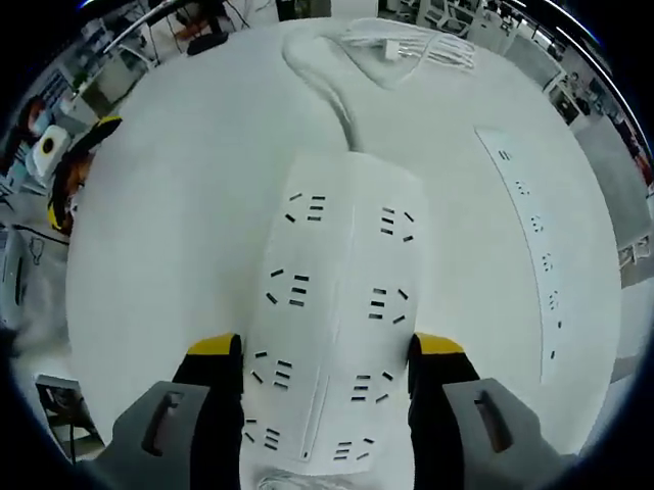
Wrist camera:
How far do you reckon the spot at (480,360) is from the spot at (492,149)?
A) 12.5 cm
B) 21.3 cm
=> B
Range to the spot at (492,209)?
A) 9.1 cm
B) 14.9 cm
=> B
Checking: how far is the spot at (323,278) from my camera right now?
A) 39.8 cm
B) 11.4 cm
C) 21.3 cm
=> B
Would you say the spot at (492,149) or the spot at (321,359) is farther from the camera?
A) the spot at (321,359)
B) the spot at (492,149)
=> B
